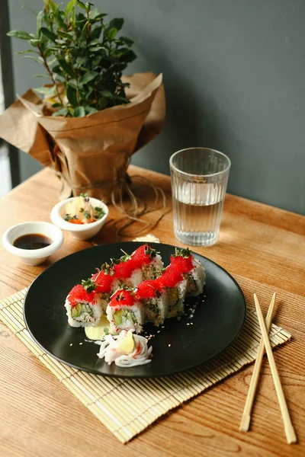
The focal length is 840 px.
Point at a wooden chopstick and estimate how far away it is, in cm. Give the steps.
Location: (275, 378)
Edges: (254, 294), (292, 442)
Span in pixels = √((292 - 254)² + (442 - 294)²) = 153 px
True span ≈ 16.9 cm
Depth = focal length × true span / span in pixels = 840 × 16.9 / 153 = 92.8 cm
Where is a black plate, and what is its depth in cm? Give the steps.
Location: (165, 343)
Edges: (24, 309), (242, 324)
Span in pixels = √((242 - 24)² + (324 - 309)²) = 219 px
True span ≈ 26.8 cm
Depth = focal length × true span / span in pixels = 840 × 26.8 / 219 = 102.8 cm
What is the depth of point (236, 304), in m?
1.051
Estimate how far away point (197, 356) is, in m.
0.978
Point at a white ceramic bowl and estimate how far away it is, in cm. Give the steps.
Location: (76, 228)
Edges: (51, 216), (104, 222)
Span in pixels = √((104 - 51)² + (222 - 216)²) = 53 px
True span ≈ 7.6 cm
Depth = focal length × true span / span in pixels = 840 × 7.6 / 53 = 120.5 cm
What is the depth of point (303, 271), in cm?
116.6
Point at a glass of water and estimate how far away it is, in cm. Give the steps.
Location: (198, 193)
Edges: (196, 244), (200, 148)
Span in pixels = √((200 - 196)² + (244 - 148)²) = 96 px
True span ≈ 13.9 cm
Depth = focal length × true span / span in pixels = 840 × 13.9 / 96 = 121.6 cm
